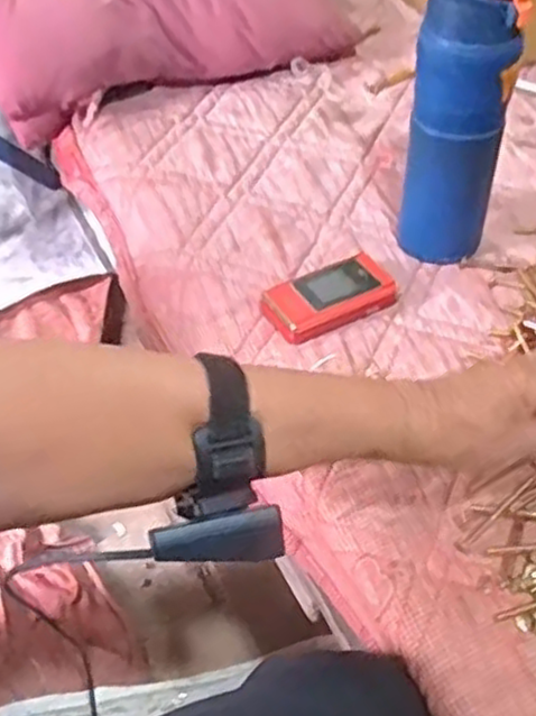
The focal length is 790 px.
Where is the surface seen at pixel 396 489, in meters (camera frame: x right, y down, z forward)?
(0.088, 0.091, 0.524)

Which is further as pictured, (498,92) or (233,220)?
(233,220)

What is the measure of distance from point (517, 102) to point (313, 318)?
16.24 inches

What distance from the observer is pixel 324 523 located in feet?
1.684

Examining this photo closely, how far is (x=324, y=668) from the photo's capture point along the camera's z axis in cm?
42.0

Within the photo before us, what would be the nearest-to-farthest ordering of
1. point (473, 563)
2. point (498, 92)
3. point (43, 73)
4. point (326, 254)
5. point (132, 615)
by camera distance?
point (473, 563), point (498, 92), point (326, 254), point (43, 73), point (132, 615)

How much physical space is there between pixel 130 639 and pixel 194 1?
0.702 m

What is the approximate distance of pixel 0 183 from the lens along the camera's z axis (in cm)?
159.6

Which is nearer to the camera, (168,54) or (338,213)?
(338,213)

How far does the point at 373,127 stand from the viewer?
0.855 metres

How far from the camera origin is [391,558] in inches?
18.95

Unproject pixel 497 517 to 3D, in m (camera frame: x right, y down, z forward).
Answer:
(0.150, 0.105, 0.495)

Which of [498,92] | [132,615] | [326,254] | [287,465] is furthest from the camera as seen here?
[132,615]

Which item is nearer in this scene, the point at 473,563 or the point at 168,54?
the point at 473,563

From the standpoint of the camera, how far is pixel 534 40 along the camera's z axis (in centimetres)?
94.4

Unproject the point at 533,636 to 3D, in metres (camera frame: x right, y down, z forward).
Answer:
(0.157, 0.165, 0.436)

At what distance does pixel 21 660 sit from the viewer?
91.9 cm

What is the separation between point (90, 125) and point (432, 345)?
0.444 metres

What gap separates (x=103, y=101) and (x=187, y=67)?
0.096 m

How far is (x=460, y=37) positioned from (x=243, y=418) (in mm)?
354

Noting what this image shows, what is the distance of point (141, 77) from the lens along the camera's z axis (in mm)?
874

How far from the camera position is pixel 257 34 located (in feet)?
2.993

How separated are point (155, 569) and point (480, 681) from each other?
664mm
